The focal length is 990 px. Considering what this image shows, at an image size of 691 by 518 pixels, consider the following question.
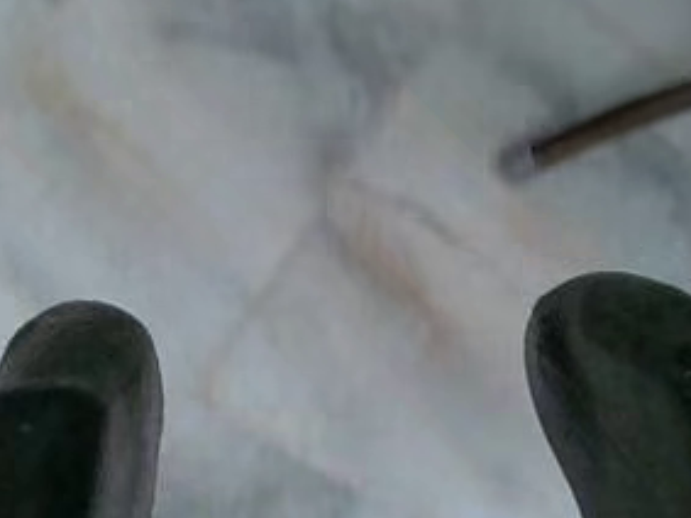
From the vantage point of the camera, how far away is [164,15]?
0.83 meters

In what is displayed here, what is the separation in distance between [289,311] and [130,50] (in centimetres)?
26.6

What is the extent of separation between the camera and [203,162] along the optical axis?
0.78m

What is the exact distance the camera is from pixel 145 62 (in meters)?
0.81

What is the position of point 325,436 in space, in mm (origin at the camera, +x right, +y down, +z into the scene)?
(-15, 127, 698)

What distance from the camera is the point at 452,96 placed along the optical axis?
808 mm

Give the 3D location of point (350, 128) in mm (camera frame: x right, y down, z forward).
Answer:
(1, -102, 791)

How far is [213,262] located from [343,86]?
182 mm

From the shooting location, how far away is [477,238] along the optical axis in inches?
29.76

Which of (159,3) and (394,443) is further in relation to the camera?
(159,3)

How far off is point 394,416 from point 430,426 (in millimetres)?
27

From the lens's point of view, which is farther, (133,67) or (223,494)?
(133,67)

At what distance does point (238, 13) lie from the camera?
83.3 cm

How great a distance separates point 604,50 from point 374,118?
0.20 meters

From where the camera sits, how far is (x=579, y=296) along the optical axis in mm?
106

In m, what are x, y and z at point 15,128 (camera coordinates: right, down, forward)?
(-0.268, -0.106, 0.786)

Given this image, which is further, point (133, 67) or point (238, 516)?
point (133, 67)

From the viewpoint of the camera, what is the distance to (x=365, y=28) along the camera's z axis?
833 mm

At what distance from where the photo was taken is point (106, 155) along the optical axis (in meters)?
0.78

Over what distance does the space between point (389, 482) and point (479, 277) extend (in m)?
0.17

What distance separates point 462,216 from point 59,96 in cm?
33.8
